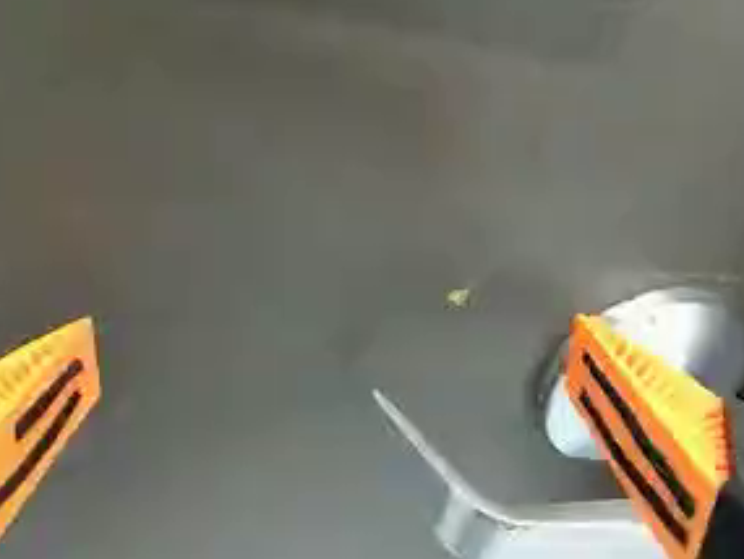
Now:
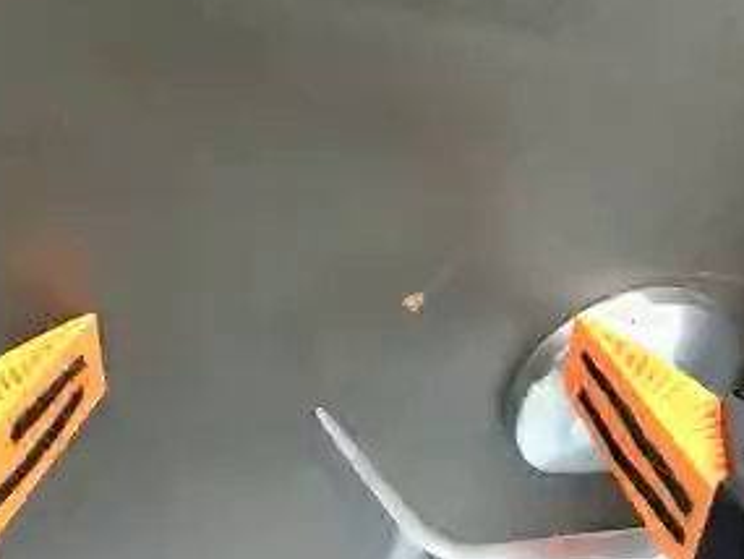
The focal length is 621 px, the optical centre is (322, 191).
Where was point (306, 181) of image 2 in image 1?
[372, 189]
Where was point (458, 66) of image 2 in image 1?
[505, 92]
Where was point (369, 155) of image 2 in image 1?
[426, 167]
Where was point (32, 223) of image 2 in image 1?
[141, 221]
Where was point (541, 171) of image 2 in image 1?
[574, 183]
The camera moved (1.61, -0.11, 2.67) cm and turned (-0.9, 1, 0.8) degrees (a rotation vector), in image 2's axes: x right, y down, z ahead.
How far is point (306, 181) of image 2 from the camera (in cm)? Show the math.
In image 1: (372, 189)
Lens distortion: small
With the camera's turn undone = (372, 189) rotated by (0.9, -1, -0.8) degrees = (361, 179)
Shift in x = 361 − 306 = 55 px
Pixels from centre = 361 − 322 = 39 px
Depth = (focal length × move right − pixels from centre × move ahead) / shift = (621 × 1.61 − 39 × 2.67) / 55 = (999.81 − 104.13) / 55 = 895.68 / 55 = 16.3 cm
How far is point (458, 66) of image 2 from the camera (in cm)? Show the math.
In image 1: (505, 92)
Lens distortion: small
With the camera's turn undone = (505, 92) rotated by (0.9, -1, -0.8) degrees = (492, 80)
Shift in x = 492 − 458 = 34 px
Pixels from centre = 492 − 322 = 170 px
Depth = (focal length × move right − pixels from centre × move ahead) / shift = (621 × 1.61 − 170 × 2.67) / 34 = (999.81 − 453.9) / 34 = 545.91 / 34 = 16.1 cm
